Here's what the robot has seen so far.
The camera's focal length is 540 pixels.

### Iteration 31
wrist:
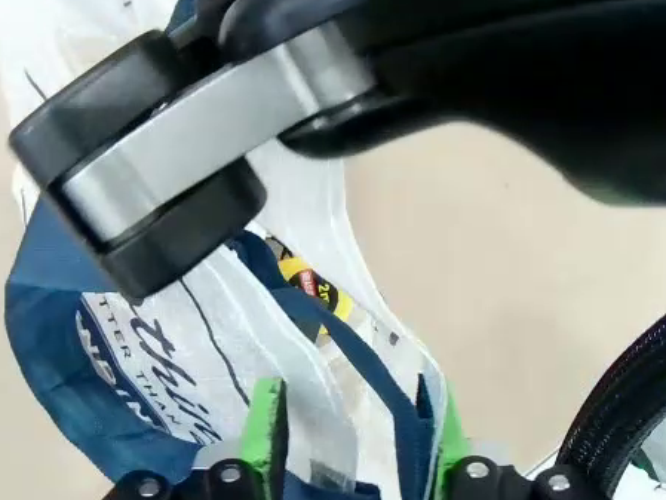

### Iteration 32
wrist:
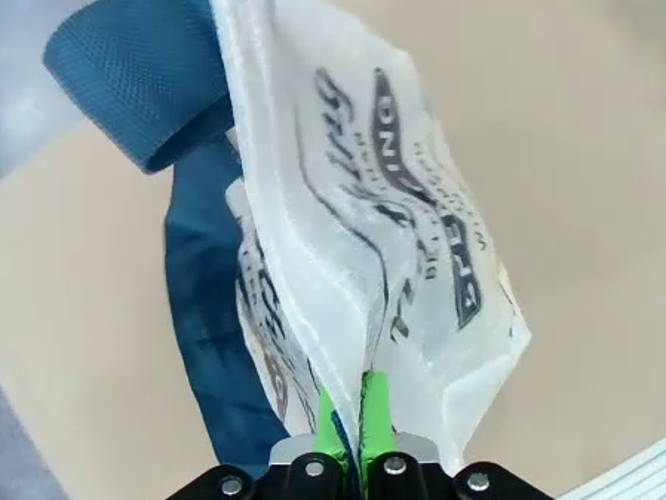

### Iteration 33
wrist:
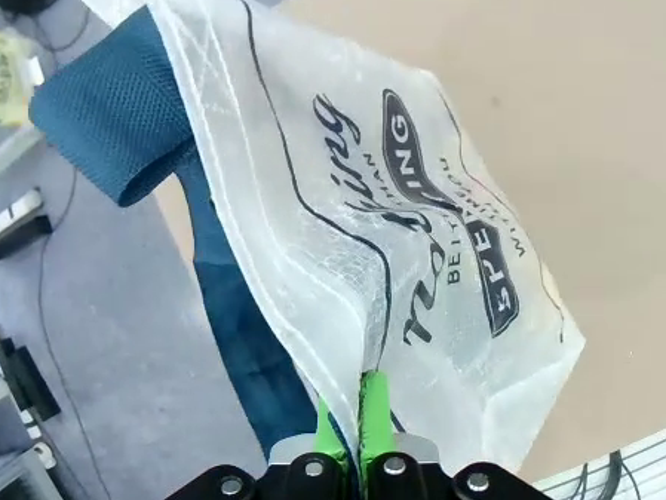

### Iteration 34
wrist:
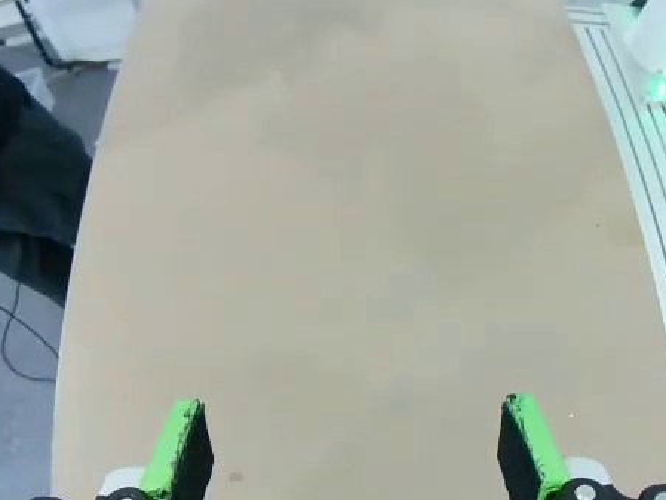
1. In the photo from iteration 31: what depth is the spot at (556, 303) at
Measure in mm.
Maybe 511 millimetres.
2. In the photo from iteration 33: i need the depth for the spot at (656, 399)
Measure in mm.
The camera is 504 millimetres from the spot at (656, 399).
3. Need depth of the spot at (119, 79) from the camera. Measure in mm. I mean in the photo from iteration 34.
Looks like 633 millimetres.
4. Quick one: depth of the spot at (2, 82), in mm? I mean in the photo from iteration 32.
About 1222 millimetres from the camera.
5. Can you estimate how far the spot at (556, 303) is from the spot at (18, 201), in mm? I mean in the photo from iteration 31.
It's about 487 millimetres.
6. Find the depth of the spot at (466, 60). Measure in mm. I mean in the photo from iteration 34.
603 millimetres or so.
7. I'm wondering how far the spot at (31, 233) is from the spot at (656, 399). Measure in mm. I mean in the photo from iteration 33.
Roughly 1759 millimetres in a straight line.
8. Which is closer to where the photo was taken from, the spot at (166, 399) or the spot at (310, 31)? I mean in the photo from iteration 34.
The spot at (166, 399) is the nearer one.
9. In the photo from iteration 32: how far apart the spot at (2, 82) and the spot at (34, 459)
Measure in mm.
roughly 1155 millimetres
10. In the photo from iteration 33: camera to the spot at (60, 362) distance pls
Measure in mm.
It's about 1692 millimetres away.
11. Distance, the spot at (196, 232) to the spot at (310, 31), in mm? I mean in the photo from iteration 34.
~297 millimetres
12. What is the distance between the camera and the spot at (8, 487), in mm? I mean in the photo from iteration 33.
It's roughly 1612 millimetres from the lens.
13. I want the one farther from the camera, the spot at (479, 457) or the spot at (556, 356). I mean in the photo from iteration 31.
The spot at (556, 356), it's more distant.
